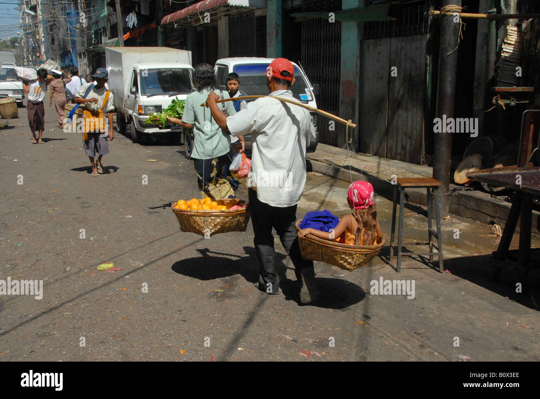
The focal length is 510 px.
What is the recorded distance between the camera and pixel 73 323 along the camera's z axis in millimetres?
3975

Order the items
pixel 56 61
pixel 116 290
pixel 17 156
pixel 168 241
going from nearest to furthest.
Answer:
pixel 116 290 < pixel 168 241 < pixel 17 156 < pixel 56 61

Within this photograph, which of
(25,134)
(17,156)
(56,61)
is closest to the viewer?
(17,156)

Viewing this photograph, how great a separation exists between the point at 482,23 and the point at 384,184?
3.11m

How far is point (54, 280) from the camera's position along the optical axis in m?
4.84

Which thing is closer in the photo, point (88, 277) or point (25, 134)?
point (88, 277)

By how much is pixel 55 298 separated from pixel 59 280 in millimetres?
438

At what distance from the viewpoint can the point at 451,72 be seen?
264 inches

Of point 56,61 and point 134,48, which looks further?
point 56,61

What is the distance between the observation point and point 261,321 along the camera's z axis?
159 inches

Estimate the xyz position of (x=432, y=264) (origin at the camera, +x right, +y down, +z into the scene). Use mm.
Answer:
(1757, 698, 5492)

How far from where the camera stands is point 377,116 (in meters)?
11.4

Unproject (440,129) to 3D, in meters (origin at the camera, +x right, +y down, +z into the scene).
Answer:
(2.26, -0.93, 6.71)

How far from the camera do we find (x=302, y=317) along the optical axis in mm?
4125

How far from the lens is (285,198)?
4.05 m

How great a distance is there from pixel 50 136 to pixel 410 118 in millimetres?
10832

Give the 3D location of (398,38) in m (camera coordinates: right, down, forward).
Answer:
(2.66, -3.34, 10.55)

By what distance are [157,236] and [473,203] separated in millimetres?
4265

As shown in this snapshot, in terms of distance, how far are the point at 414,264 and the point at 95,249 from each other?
352 centimetres

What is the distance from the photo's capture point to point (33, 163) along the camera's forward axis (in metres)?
10.9

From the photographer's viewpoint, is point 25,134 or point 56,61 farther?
point 56,61

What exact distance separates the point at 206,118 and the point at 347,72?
7532 millimetres

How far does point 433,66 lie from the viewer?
985 cm
